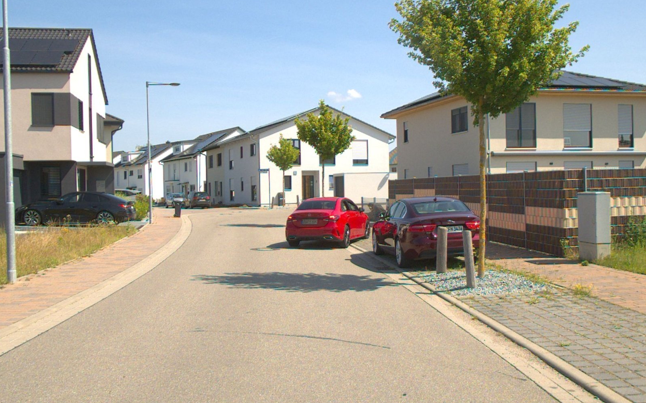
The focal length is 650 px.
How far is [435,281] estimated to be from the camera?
11280 mm

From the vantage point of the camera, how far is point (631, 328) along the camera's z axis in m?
7.12

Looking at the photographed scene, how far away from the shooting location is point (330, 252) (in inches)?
687

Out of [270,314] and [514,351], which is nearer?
[514,351]

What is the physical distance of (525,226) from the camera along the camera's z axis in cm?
1632

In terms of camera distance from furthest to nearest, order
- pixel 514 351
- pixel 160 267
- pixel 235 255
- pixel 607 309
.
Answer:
pixel 235 255 > pixel 160 267 > pixel 607 309 > pixel 514 351

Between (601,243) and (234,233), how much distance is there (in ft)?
48.2

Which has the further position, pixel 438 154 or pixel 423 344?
pixel 438 154

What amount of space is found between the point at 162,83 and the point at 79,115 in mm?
4162

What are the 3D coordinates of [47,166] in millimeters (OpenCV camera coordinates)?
(-12325, -1501, 28864)

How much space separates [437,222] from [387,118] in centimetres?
2845

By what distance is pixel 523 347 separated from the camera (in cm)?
672

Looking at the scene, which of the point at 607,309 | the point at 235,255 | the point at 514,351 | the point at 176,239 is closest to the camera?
the point at 514,351

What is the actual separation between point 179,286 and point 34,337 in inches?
161

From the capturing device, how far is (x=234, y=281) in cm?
1149

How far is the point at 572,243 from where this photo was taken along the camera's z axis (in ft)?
46.7

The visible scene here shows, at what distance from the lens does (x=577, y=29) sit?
10946 mm

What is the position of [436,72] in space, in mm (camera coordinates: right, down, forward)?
(1876, -2023, 10738)

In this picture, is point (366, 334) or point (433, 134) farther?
point (433, 134)

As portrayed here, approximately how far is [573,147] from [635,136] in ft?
12.4

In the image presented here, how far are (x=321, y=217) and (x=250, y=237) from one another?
16.6ft

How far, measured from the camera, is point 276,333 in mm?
7323

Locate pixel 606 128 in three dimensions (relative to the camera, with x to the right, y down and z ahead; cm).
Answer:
(1430, -354, 3306)
